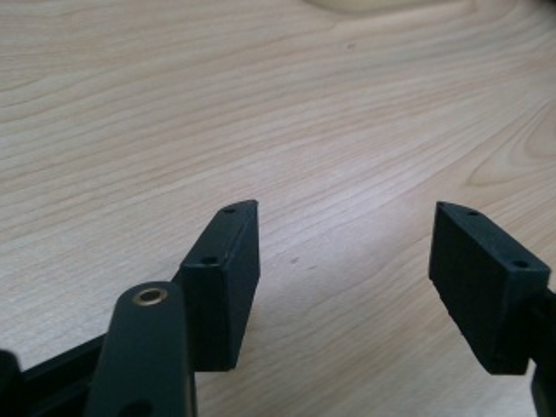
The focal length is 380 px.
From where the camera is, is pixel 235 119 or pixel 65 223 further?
pixel 235 119

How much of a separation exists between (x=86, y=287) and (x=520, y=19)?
327 millimetres

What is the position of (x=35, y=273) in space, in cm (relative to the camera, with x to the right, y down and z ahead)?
(-7.3, 2.0, 12.0)

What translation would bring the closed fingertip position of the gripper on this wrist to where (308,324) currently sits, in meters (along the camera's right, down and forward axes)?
(-0.010, 0.029, 0.005)

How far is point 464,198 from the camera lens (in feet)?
0.507

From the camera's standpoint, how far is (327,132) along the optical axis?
0.170m

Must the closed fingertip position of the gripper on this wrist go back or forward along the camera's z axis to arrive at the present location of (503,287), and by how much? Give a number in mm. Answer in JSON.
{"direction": "back", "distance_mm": 46}

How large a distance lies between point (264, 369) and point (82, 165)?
99 mm

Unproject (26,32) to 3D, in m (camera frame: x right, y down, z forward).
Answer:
(-0.118, -0.083, 0.187)

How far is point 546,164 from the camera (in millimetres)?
174

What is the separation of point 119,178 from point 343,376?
104 mm

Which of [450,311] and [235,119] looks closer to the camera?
[450,311]

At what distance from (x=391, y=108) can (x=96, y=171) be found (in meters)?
0.135

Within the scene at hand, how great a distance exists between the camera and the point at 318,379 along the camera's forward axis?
10.8cm

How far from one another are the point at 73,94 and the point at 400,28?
0.191 m

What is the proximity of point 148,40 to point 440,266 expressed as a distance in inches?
7.02

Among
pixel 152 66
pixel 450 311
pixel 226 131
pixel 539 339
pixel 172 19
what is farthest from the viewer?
pixel 172 19

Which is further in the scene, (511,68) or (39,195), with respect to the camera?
(511,68)

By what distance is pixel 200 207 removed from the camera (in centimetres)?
13.9

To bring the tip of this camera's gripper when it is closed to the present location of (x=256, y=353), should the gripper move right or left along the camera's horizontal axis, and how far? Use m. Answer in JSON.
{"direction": "left", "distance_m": 0.025}

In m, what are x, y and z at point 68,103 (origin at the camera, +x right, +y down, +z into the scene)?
(-0.086, -0.044, 0.163)

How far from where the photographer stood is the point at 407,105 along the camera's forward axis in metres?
0.188

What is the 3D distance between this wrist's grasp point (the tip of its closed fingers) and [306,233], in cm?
2.6

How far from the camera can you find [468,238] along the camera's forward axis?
0.254 feet

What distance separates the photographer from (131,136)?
156 mm

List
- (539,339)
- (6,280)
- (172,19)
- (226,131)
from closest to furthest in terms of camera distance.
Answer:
(539,339)
(6,280)
(226,131)
(172,19)

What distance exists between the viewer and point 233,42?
203mm
